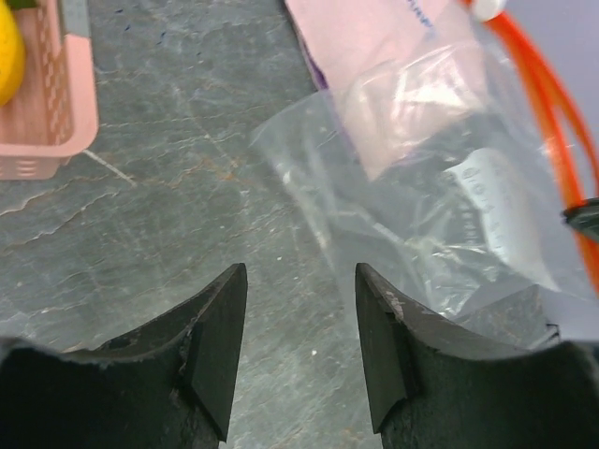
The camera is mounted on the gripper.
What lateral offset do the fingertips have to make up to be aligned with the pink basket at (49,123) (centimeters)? left 16.0 cm
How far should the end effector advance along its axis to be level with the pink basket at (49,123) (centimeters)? 11.7 cm
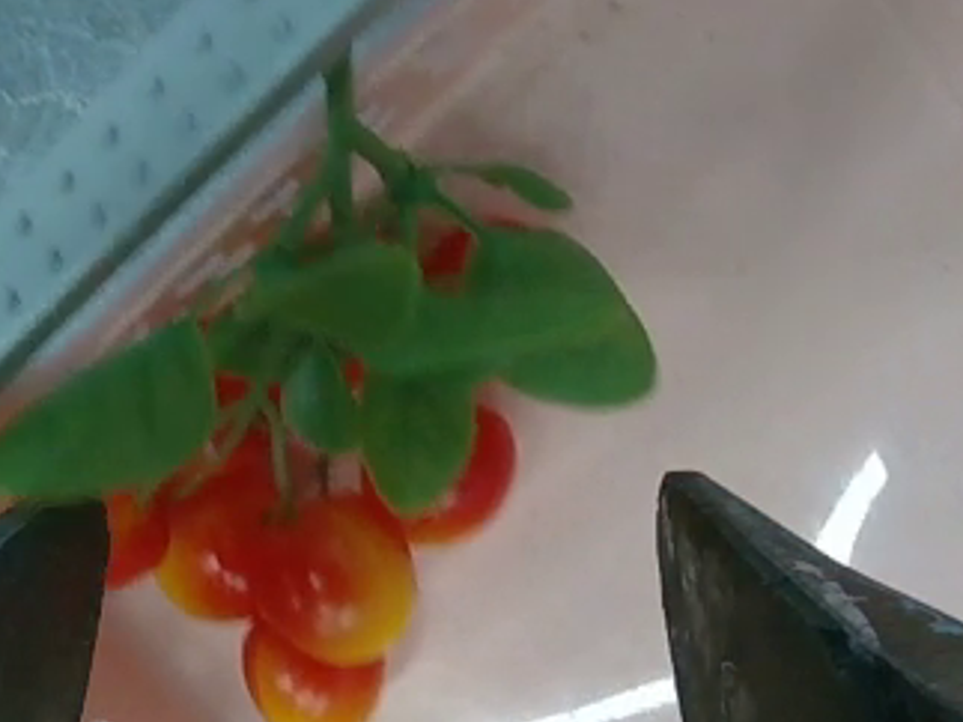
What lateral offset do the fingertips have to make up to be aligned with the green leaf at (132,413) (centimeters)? left 2.7 cm
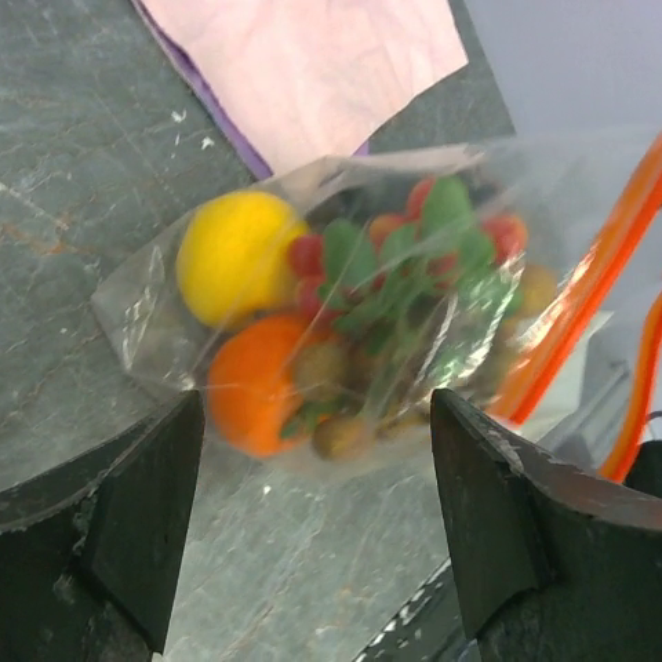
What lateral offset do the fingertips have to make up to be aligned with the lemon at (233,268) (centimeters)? left 4.2 cm
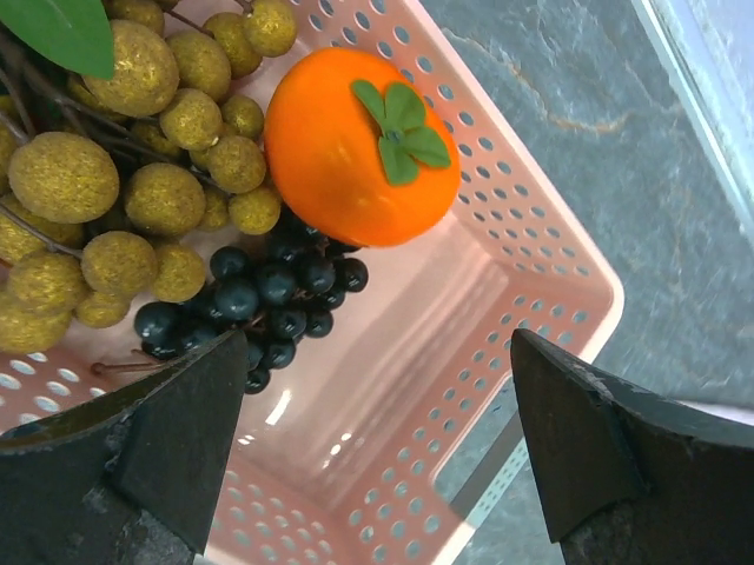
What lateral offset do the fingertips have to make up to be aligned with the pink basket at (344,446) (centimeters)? left 2.1 cm
